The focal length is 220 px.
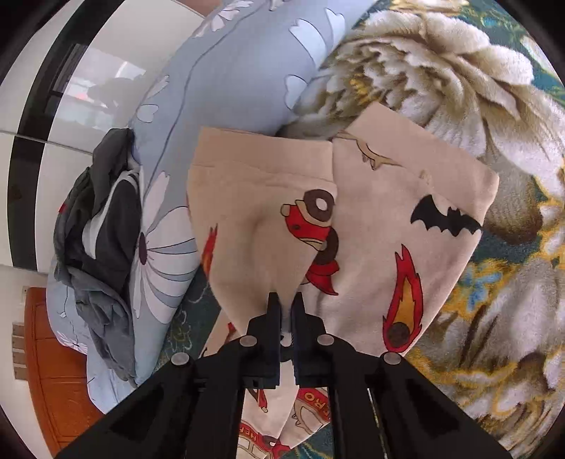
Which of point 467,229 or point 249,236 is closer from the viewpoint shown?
point 467,229

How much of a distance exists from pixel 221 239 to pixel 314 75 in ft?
0.538

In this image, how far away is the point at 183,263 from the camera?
0.632 ft

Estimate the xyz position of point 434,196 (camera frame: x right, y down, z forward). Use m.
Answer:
(0.087, -0.025, 0.099)

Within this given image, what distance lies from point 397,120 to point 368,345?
0.147 metres

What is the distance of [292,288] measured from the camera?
5.02 inches

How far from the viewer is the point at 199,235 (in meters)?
0.153

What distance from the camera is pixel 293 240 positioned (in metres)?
0.135

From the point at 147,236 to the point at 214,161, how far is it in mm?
121

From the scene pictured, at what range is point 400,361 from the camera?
0.063 meters

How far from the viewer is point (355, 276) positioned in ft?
0.402

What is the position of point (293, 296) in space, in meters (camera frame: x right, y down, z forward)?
(0.008, 0.033, 0.126)

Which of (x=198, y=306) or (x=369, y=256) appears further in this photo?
(x=198, y=306)

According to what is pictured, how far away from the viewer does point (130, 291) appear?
0.251m

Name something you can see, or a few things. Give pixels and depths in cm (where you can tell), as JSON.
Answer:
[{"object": "orange-brown wooden panel", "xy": [53, 370]}, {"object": "cream printed trousers", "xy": [353, 226], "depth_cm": 12.8}]

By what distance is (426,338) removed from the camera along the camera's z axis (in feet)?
0.303

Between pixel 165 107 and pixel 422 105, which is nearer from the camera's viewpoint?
pixel 422 105

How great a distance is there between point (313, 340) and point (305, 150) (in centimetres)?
12.1
